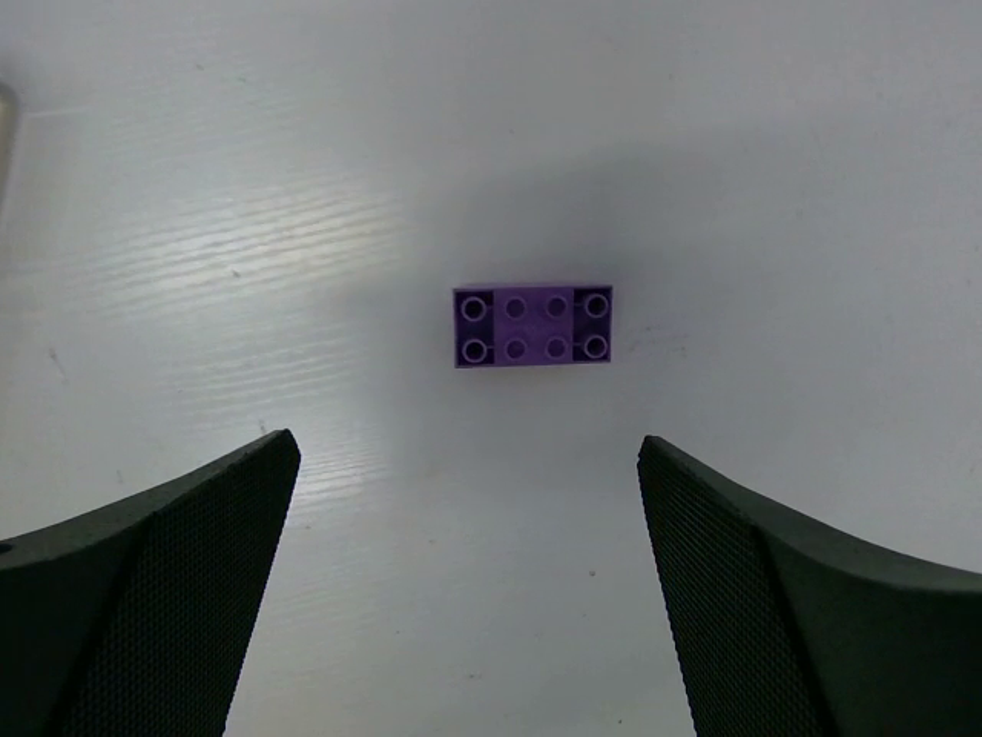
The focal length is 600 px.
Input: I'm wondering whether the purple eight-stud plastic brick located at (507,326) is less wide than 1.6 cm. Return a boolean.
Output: False
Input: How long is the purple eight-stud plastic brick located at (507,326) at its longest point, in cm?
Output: 6.1 cm.
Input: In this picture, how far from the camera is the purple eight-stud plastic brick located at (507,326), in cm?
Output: 23.3 cm.
